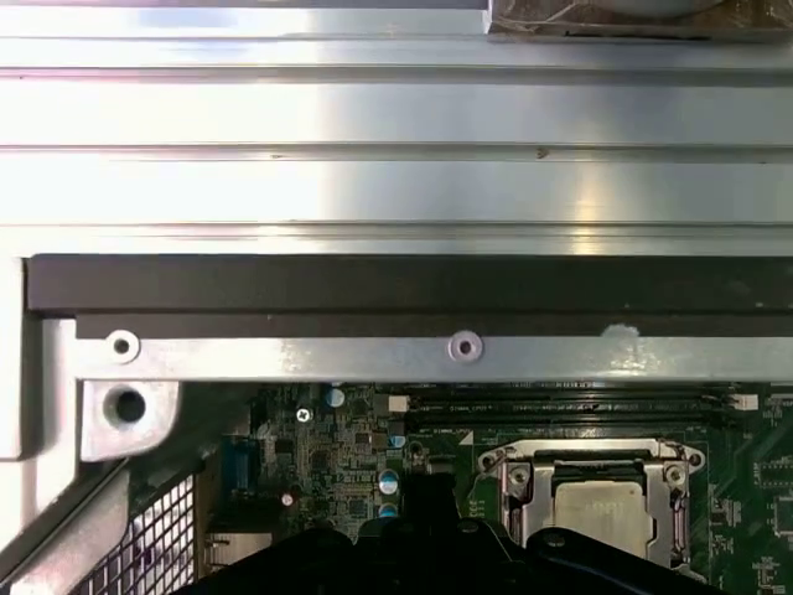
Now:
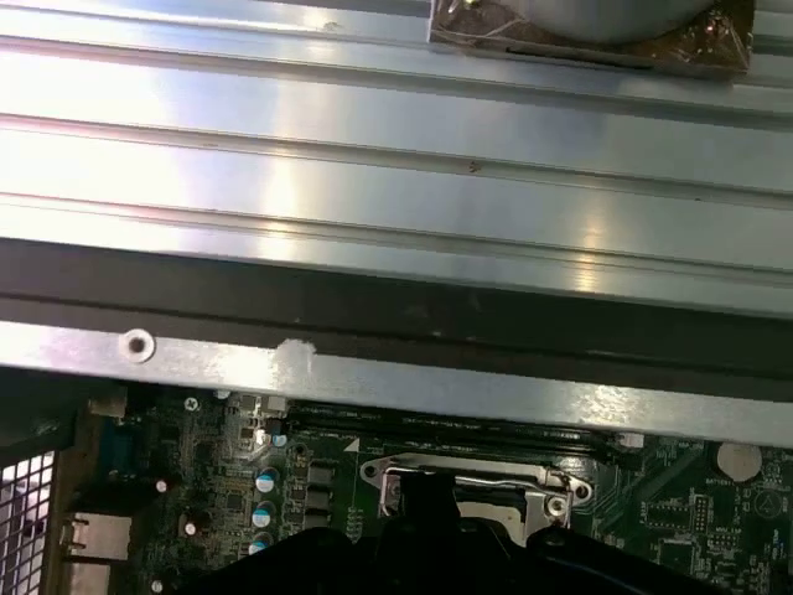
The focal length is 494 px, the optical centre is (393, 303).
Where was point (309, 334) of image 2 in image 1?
[629, 318]
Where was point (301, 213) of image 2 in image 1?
[380, 215]
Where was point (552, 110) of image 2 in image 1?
[615, 89]
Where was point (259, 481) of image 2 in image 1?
[383, 484]
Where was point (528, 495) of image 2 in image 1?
[646, 468]
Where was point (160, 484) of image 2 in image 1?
[285, 497]
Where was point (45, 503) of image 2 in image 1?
[190, 528]
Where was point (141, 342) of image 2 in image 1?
[466, 345]
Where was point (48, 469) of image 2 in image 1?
[190, 493]
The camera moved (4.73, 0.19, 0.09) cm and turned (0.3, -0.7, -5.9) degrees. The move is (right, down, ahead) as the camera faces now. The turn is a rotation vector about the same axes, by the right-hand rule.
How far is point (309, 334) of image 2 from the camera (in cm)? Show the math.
Same point in image 1: (629, 318)
Lens distortion: small
With the camera's turn undone = (629, 318) rotated by (-0.3, 0.7, 5.9) degrees = (634, 345)
Parallax in x = 634 − 309 = 325 px
Pixels from centre = 634 − 393 = 241 px
Depth = (focal length × move right − pixels from centre × move ahead) ÷ parallax = (494 × 4.73 − 241 × 0.09) ÷ 325 = (2336.62 − 21.69) ÷ 325 = 2314.93 ÷ 325 = 7.1 cm
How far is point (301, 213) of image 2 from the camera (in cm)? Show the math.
Same point in image 1: (380, 215)
Lens distortion: small
With the camera's turn undone = (380, 215) rotated by (-0.3, 0.7, 5.9) degrees = (395, 217)
Parallax in x = 395 − 301 = 94 px
Pixels from centre = 395 − 393 = 2 px
Depth = (focal length × move right − pixels from centre × move ahead) ÷ parallax = (494 × 4.73 − 2 × 0.09) ÷ 94 = (2336.62 − 0.18) ÷ 94 = 2336.44 ÷ 94 = 24.9 cm
